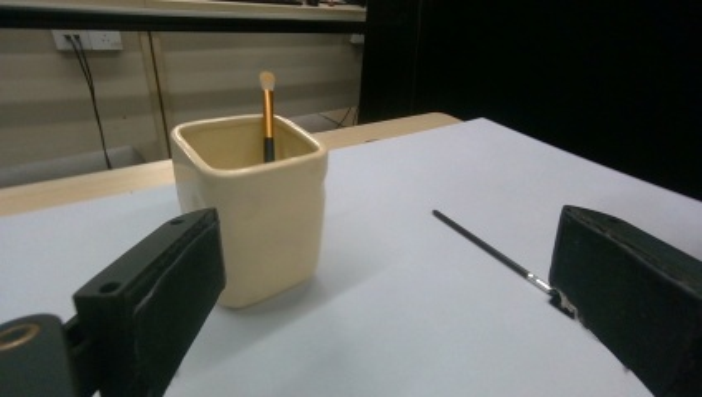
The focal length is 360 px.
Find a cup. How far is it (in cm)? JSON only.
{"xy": [264, 194], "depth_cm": 20.5}
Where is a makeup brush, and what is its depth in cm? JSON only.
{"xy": [267, 76], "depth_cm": 26.3}
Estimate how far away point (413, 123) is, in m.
0.684
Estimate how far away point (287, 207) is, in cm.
22.2
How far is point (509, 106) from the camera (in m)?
1.198
